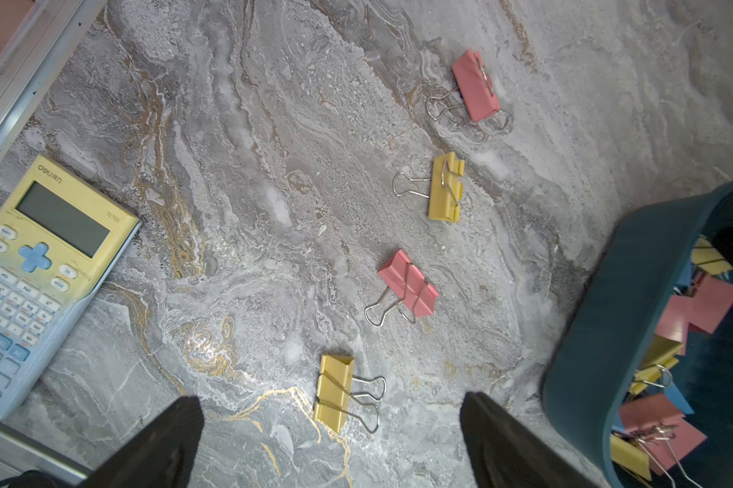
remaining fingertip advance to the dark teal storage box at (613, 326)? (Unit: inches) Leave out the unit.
4.1
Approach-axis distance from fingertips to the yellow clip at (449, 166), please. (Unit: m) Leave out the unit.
0.162
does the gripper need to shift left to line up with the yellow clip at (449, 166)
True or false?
False.
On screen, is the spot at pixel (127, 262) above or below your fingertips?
Above.
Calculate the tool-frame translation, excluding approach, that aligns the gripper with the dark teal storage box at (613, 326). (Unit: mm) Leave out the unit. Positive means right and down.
+220, +60
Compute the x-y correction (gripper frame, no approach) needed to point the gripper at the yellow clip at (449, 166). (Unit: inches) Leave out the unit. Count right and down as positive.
+3.7, -1.7
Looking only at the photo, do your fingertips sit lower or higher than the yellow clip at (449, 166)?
Lower.
